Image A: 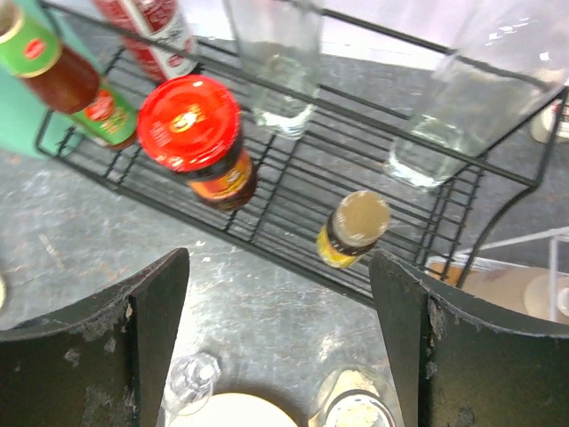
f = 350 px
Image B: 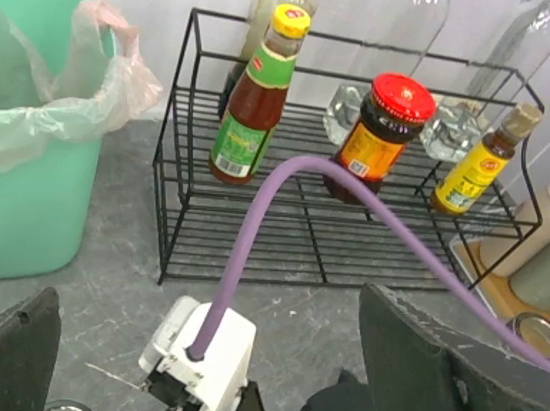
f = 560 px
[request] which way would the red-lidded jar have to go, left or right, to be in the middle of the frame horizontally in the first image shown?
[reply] right
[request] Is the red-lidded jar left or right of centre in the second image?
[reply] right
